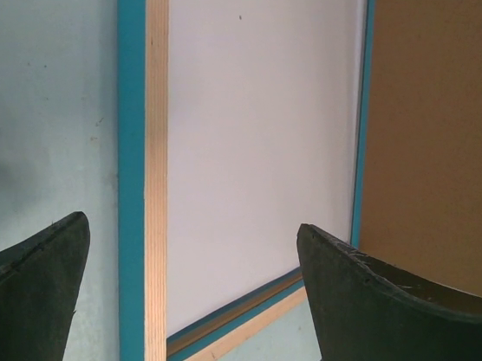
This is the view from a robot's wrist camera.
The approach-axis offset between the TCP and the brown backing board at pixel <462, 203> is 13.3 cm.
In this image, the brown backing board at pixel <462, 203> sits on the gripper's right.
